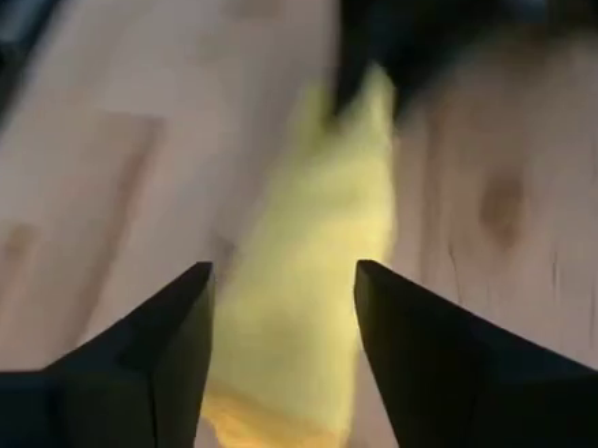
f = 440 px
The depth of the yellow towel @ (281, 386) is 15.7 cm.
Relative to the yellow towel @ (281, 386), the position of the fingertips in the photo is higher.
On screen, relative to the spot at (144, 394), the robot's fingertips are higher.
